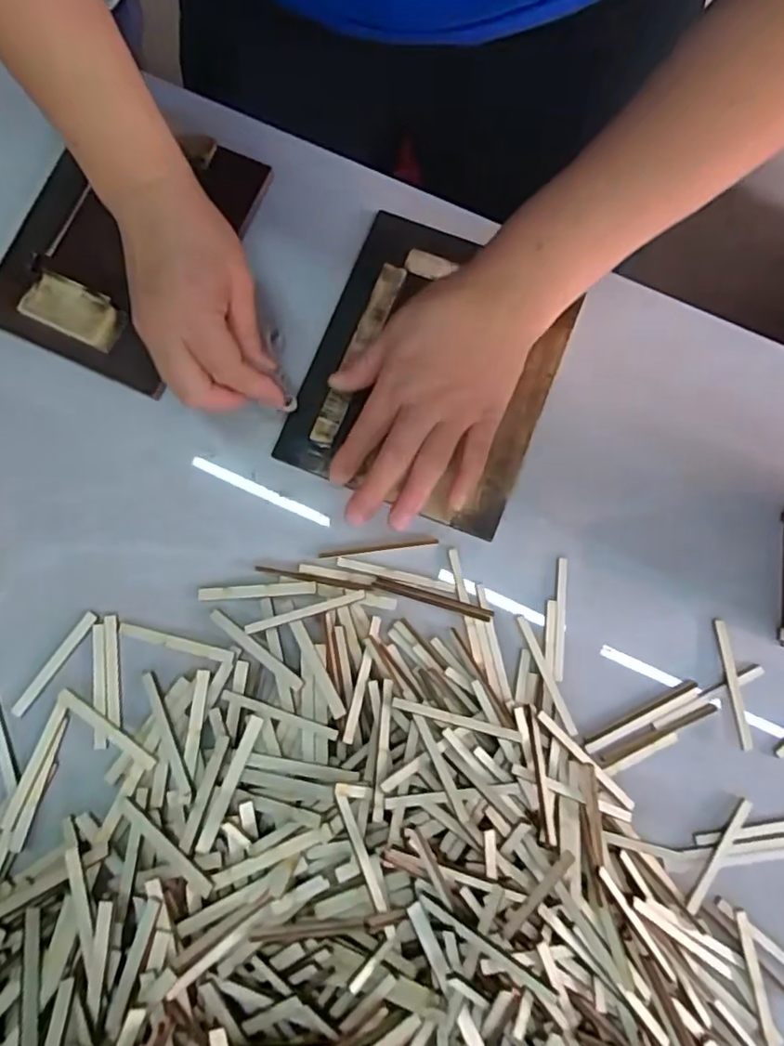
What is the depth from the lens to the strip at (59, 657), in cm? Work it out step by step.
Opposite edges: (94, 613), (14, 716)
Real size across the view ≈ 8.6 cm
Size in the image = √((94 - 14)² + (716 - 613)²) = 130 px
Focal length ≈ 600 px
Depth = focal length · real size / size in the image = 600 · 8.6 / 130 = 39.7 cm
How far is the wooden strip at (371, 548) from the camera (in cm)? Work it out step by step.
Opposite edges: (317, 554), (436, 538)
Real size across the view ≈ 8.0 cm
Size in the image = √((436 - 317)² + (554 - 538)²) = 120 px
Depth = focal length · real size / size in the image = 600 · 8.0 / 120 = 40.0 cm
